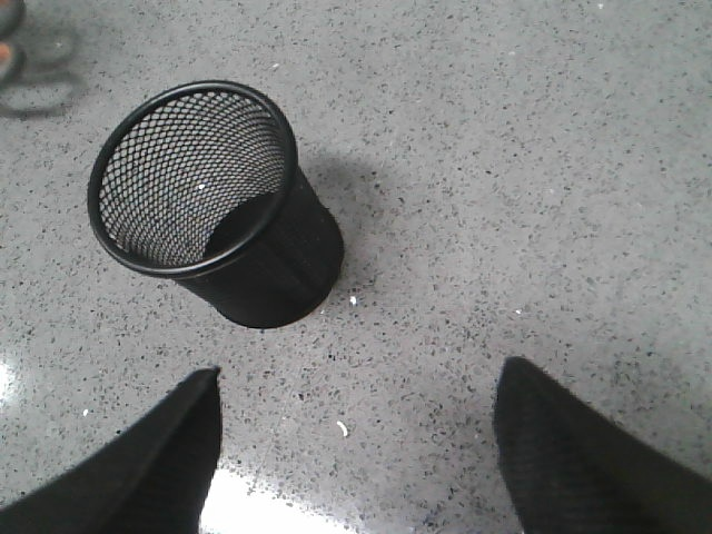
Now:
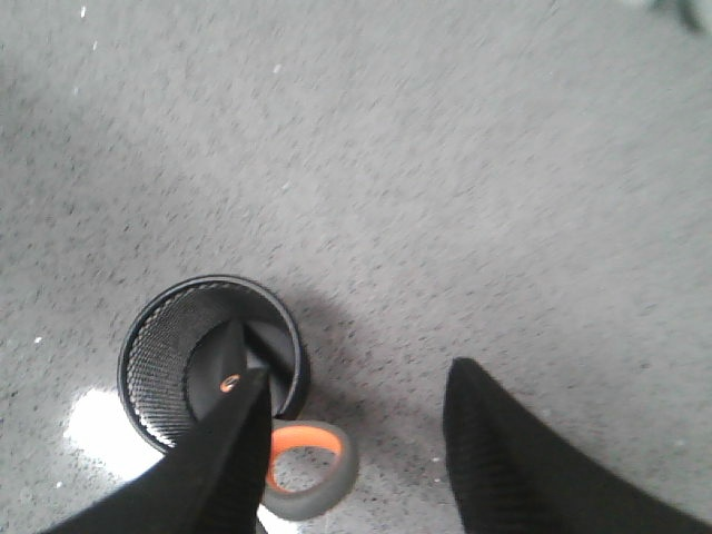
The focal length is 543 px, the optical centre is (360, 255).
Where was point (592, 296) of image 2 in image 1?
[653, 71]
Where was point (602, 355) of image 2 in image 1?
[685, 128]
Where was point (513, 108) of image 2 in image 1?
out of view
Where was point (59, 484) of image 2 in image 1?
[82, 411]
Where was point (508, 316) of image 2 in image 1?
[554, 120]
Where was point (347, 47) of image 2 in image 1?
out of view
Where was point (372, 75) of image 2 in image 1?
out of view
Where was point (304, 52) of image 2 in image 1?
out of view
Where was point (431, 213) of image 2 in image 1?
[436, 45]
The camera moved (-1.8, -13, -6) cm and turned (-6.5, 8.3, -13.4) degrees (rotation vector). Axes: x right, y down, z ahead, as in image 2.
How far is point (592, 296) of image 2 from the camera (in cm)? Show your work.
Match in image 1: (653, 71)
Lens distortion: small
Without the rotation = (653, 71) rotated by (6.5, -8.3, 13.4) degrees = (607, 79)
Shift in y = 79 - 296 = -217 px
Pixels from centre = 79 - 255 = -176 px
Depth = (focal length * move down - pixels from centre * move ahead) / shift = (543 * (-13) - (-176) * (-6)) / (-217) = (-7059 - 1056) / (-217) = -8115 / (-217) = 37.4 cm
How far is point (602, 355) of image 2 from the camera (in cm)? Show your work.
Match in image 1: (685, 128)
Lens distortion: small
Without the rotation = (685, 128) rotated by (6.5, -8.3, 13.4) degrees = (619, 141)
Shift in y = 141 - 355 = -214 px
Pixels from centre = 141 - 255 = -114 px
Depth = (focal length * move down - pixels from centre * move ahead) / shift = (543 * (-13) - (-114) * (-6)) / (-214) = (-7059 - 684) / (-214) = -7743 / (-214) = 36.2 cm
